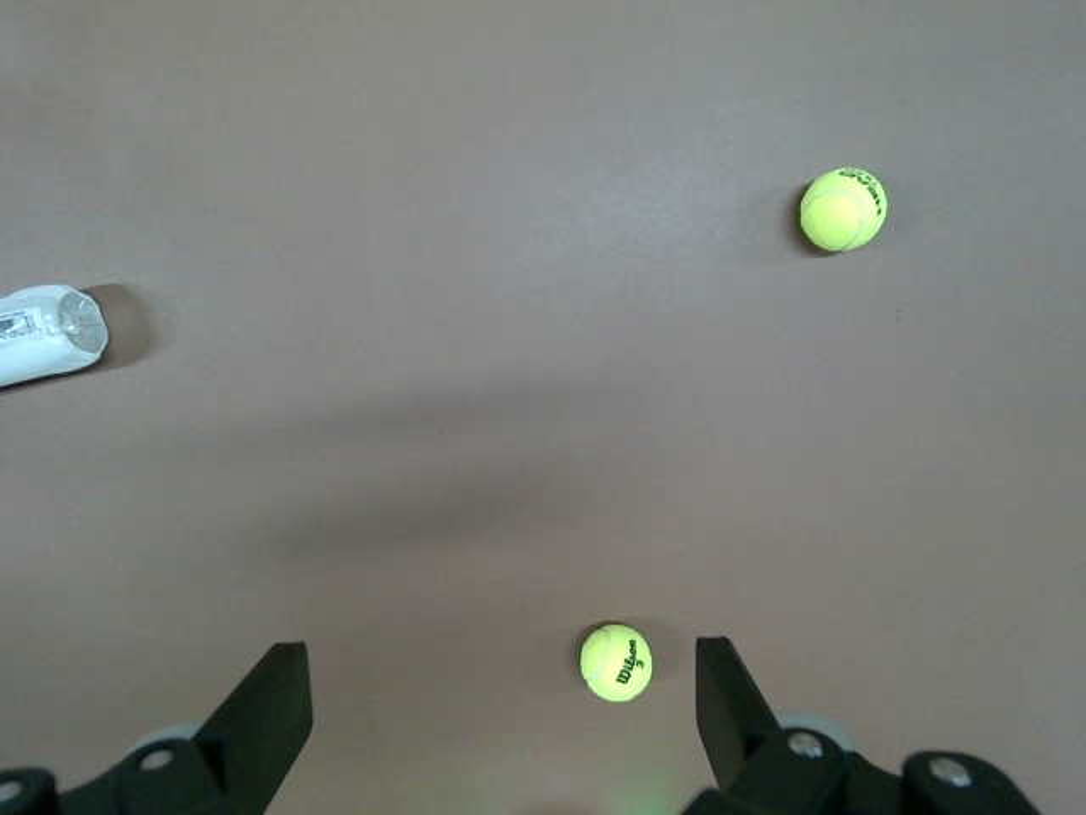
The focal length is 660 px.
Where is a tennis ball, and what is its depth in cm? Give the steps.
Pixel: (842, 207)
Endpoints: (800, 209), (886, 209)
Size in the image = 886 - 800 = 86 px
Real size ≈ 6.7 cm
Depth = focal length * real size / size in the image = 660 * 6.7 / 86 = 51.4 cm
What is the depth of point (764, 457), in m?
0.623
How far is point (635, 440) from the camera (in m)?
0.621
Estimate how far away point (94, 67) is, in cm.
56.7
